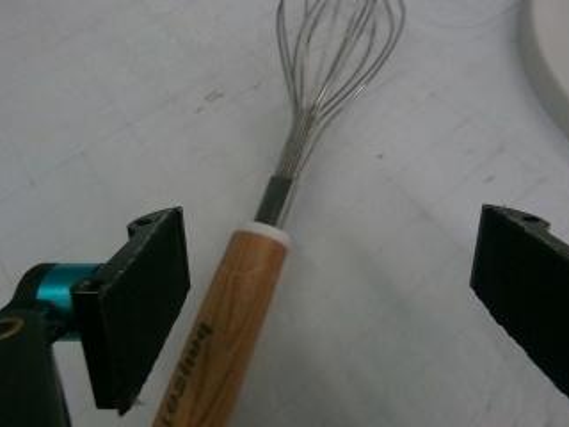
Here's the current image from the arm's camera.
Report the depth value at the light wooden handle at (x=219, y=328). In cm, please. 11.0 centimeters or so.
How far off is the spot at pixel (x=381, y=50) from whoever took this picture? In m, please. That's 0.188 meters.
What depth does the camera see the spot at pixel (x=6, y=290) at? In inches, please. About 5.7 inches from the camera.
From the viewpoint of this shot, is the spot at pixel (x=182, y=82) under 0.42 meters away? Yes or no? yes
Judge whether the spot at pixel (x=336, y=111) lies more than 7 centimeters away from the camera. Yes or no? yes
